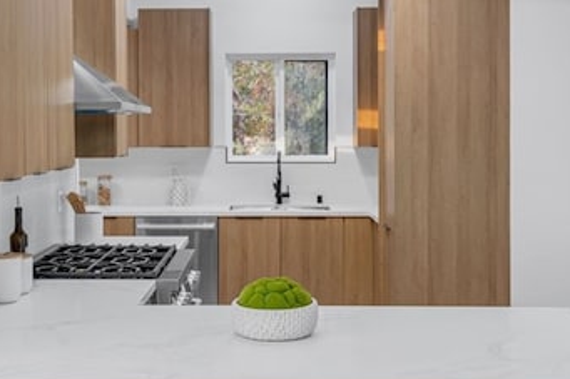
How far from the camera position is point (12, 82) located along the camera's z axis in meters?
2.19

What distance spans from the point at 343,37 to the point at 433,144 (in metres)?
2.04

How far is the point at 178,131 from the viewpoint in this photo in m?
6.04

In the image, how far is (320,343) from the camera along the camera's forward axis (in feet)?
7.16

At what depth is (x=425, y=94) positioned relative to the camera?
4.56m

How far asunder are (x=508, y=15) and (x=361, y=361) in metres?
3.09

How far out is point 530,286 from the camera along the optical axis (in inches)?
182

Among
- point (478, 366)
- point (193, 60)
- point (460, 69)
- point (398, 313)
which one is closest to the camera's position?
point (478, 366)

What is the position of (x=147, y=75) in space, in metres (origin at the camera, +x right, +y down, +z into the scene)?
(-1.06, -0.88, 5.99)

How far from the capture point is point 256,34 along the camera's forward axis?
6320mm

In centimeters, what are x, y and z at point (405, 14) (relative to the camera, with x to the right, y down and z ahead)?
(69, -101, 451)

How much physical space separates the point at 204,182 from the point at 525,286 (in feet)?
9.05

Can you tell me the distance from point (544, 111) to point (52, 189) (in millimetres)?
2772

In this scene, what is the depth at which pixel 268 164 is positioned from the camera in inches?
252

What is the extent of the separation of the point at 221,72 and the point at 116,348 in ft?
14.6

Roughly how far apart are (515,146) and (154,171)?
2.96m

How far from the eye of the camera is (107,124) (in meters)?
3.85

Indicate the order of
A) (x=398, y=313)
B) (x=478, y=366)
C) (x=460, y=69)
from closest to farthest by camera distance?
(x=478, y=366)
(x=398, y=313)
(x=460, y=69)

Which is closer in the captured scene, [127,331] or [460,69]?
[127,331]

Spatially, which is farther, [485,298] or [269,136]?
[269,136]

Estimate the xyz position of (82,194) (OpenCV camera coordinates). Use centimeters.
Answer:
(-137, 3, 531)

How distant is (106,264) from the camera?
344 cm

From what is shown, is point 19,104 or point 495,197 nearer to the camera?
point 19,104
